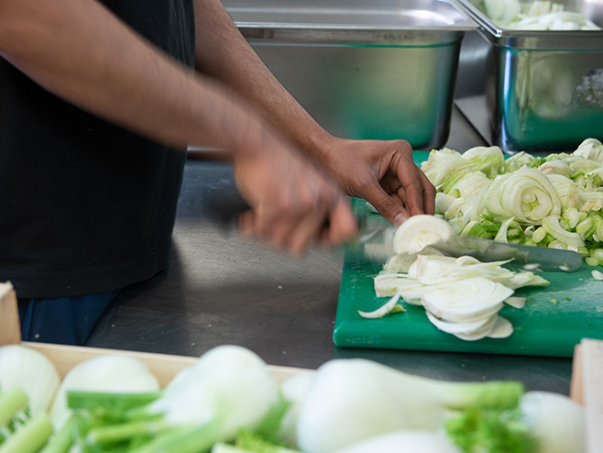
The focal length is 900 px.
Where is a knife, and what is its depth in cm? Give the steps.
Pixel: (464, 246)
Endpoints: (359, 237), (581, 262)
Apparent size = √((581 − 359)² + (262 − 237)²) = 223 px
Actual size ≈ 21.0 cm
Depth = focal length × actual size / apparent size = 900 × 21.0 / 223 = 84.8 cm
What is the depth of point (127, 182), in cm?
77.6
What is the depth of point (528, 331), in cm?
74.3
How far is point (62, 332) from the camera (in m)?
0.76
